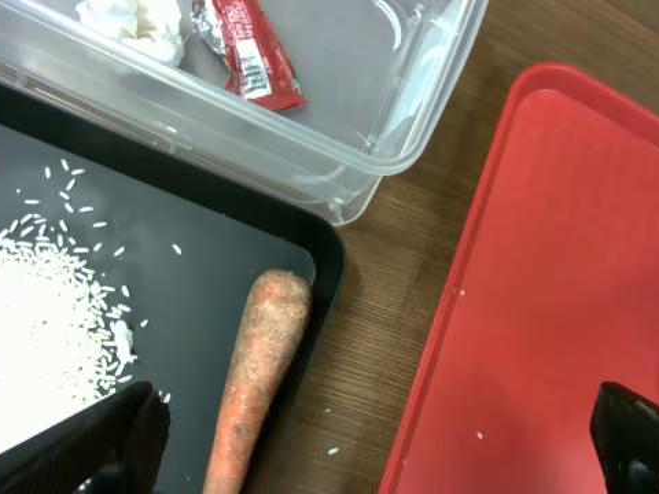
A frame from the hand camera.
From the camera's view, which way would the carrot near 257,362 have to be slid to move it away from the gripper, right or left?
left
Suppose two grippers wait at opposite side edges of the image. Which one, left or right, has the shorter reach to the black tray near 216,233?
left
